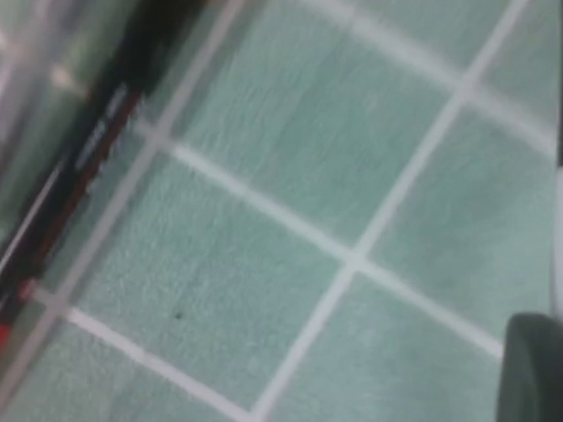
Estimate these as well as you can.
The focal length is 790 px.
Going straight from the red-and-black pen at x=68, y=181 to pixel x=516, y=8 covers 0.09 meters.
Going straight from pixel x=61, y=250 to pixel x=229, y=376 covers 0.04 meters.
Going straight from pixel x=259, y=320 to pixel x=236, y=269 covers 0.01 meters.
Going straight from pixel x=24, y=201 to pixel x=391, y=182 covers 0.07 meters.
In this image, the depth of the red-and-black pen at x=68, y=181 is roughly 0.15 meters.
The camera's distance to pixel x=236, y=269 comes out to 0.16 meters.
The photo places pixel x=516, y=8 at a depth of 0.16 meters.
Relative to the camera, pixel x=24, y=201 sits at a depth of 0.16 meters.
